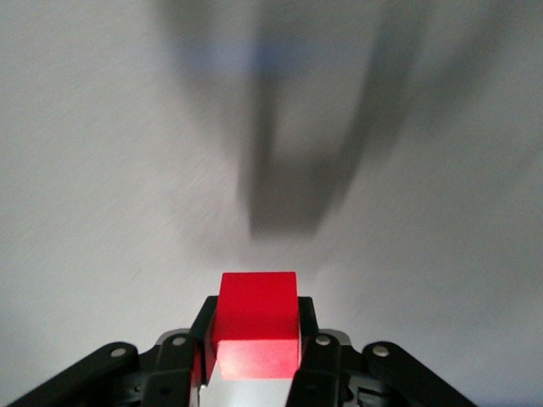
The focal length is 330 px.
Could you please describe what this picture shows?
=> A black robotic gripper holds a red block in front of a plain, light grey surface with blurry shadows cast across it.
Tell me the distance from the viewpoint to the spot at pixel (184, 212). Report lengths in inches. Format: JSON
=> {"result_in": 6.9}
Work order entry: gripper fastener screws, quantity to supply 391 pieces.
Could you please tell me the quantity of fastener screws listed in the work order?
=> The work order lists 391 pieces.
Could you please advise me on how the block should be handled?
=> Keep a steady, even grip on its opposite sides so that it doesn't slip or twist.
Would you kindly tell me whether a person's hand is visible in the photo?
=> No, there is no person's hand in view.
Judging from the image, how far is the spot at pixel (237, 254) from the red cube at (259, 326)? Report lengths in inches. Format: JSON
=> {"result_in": 2.9}
